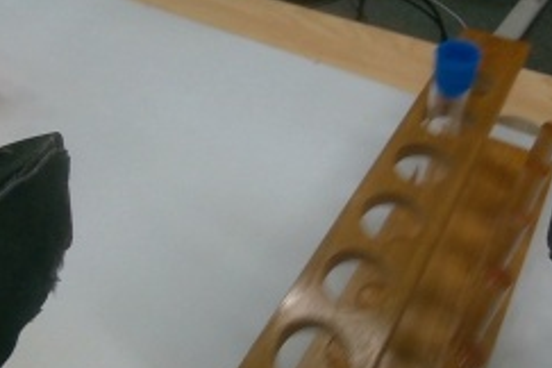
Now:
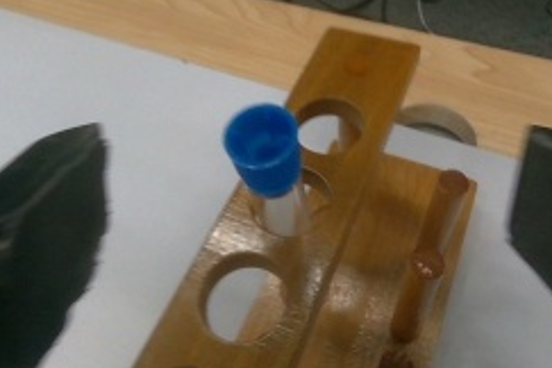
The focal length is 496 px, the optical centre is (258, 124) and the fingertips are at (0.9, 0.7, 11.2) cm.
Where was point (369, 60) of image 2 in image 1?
[496, 46]
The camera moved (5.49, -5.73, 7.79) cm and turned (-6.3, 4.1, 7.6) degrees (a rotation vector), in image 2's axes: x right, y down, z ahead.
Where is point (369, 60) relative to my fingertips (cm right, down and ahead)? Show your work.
In image 1: (496, 46)
Lens distortion: small
Corrected for the turn = (496, 46) rotated by (6.3, -4.1, -7.6) degrees = (444, -36)
Shift in y = -36 − 60 = -96 px
Pixels from centre = -36 − 124 = -160 px
Depth = (focal length × move down − pixels from centre × move ahead) / shift = (496 × (-5.73) − (-160) × 7.79) / (-96) = (-2842.08 − (-1246.4)) / (-96) = -1595.68 / (-96) = 16.6 cm
Right of the camera = (x − centre x) × depth / focal length = (369 − 258) × 16.6 / 496 = 3.7 cm
Down from the camera = (y − centre y) × depth / focal length = (60 − 124) × 16.6 / 496 = -2.1 cm
From the fingertips = (right, down, depth) − fingertips = (3.7, -2.1, 16.6) − (0.9, 0.7, 11.2) = (2.8, -2.8, 5.4) cm
Between the fingers? no
